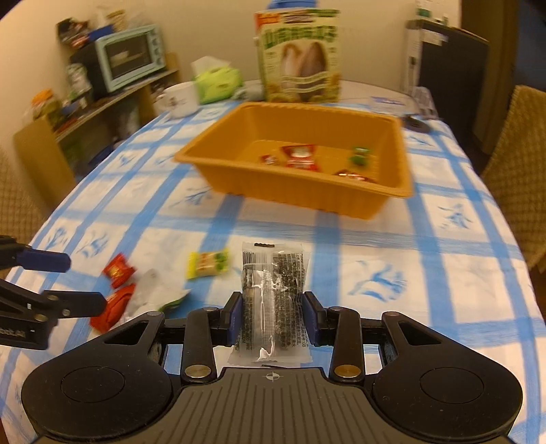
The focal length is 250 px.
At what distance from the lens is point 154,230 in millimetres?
298

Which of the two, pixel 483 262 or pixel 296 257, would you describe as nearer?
pixel 296 257

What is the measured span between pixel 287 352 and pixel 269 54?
56.9 cm

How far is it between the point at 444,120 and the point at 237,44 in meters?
1.060

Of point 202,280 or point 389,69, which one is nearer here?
point 202,280

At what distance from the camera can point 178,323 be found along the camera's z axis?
8.5cm

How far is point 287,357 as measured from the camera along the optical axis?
0.126 metres

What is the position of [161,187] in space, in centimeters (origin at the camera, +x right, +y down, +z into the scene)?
(-17.2, -7.5, 36.4)

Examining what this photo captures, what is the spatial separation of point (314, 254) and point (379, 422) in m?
0.219

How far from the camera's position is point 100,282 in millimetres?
247

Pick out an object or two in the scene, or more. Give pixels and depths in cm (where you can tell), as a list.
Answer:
- red-and-white packet [300, 155]: 32.8 cm
- clear-wrapped dark snack bar [271, 294]
- sunflower-seed bag [300, 56]: 47.5 cm
- green candy [360, 157]: 35.0 cm
- green tissue pack [218, 82]: 62.3 cm
- white mug [179, 99]: 54.8 cm

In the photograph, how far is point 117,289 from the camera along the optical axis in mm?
235

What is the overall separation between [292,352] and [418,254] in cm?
19.0

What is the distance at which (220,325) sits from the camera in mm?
89

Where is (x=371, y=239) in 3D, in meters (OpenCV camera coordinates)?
(0.107, 0.003, 0.263)

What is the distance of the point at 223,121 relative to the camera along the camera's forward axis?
360mm

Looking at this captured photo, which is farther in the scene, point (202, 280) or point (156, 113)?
point (156, 113)

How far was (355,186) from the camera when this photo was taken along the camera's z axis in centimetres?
22.5
